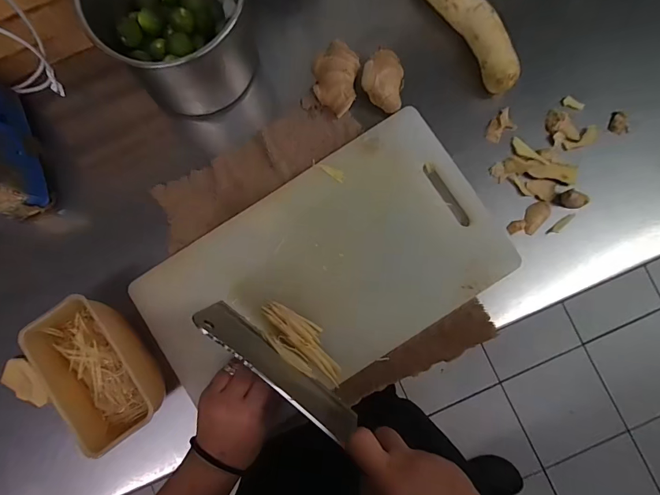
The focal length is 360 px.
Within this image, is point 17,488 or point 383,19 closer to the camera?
point 383,19

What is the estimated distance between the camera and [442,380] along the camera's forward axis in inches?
48.69

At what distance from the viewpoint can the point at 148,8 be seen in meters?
0.39

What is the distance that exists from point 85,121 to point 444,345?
23.57 inches

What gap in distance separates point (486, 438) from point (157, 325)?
1229mm

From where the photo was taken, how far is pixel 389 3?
0.49 metres

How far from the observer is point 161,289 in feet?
1.24

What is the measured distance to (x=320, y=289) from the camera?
0.39 meters

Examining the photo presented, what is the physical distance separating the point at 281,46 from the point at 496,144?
1.166ft

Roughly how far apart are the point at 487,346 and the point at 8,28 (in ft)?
4.30

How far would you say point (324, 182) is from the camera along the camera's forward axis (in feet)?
1.31

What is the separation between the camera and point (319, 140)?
1.391ft

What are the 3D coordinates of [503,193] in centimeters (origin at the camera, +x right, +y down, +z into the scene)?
(18.6, -5.7, 41.6)

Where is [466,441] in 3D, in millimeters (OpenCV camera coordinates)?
(460, 661, 1218)

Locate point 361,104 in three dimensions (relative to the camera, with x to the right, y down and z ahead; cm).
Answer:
(3.4, -16.0, 43.5)

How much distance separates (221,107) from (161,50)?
7.7cm

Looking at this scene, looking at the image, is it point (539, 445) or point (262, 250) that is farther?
point (539, 445)

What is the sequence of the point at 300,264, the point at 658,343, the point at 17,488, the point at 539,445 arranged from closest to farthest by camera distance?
1. the point at 300,264
2. the point at 17,488
3. the point at 539,445
4. the point at 658,343

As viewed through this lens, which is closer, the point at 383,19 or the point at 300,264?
the point at 300,264

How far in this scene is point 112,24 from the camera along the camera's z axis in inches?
14.73

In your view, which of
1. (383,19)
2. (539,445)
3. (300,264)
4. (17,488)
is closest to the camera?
(300,264)

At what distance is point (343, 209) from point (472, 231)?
136 millimetres

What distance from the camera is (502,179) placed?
16.56 inches
